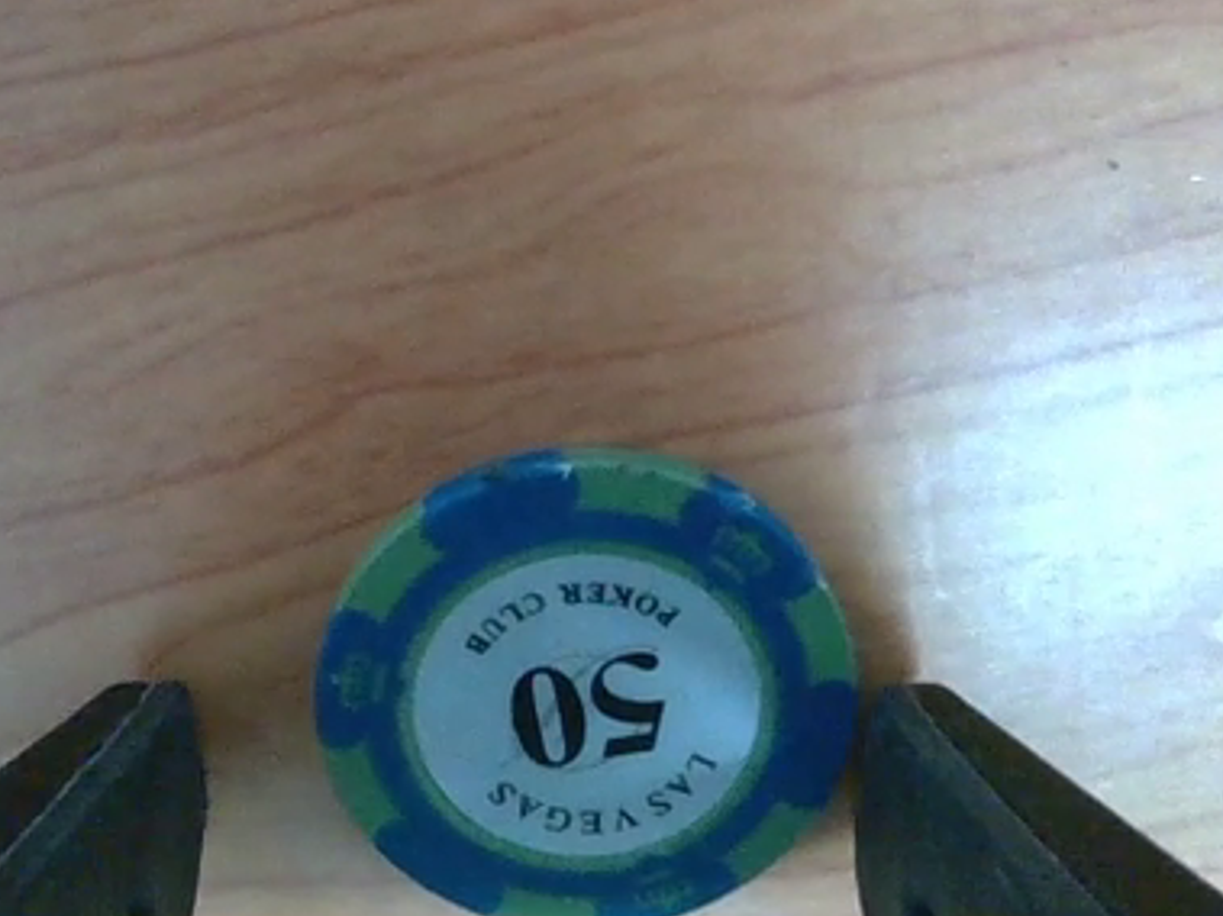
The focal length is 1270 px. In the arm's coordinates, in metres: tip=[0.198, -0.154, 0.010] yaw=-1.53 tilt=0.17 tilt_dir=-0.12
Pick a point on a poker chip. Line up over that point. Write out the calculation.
Poker chip: pixel (588, 678)
Going straight down, the gripper lands at: (532, 761)
Offset right in the image ≈ 0.004 m
Offset up in the image ≈ 0.008 m
Image right, in the arm's axes = (cos(yaw), sin(yaw)) = (cos(-1.53), sin(-1.53)) = (0.041, -0.999)
Image up, in the arm's axes = (-sin(yaw), cos(yaw)) = (0.999, 0.041)
Move = offset right × image right + offset up × image up = 0.004 × (0.041, -0.999) + 0.008 × (0.999, 0.041) = (0.008, -0.004) m
Target = tip + move = (0.198, -0.154) + (0.008, -0.004) = (0.206, -0.158) m
Length of the move = √(0.008² + (-0.004)²) = 0.009 m
Lined up before moving (within 0.02 m)? 0.009 < 0.02, so yes
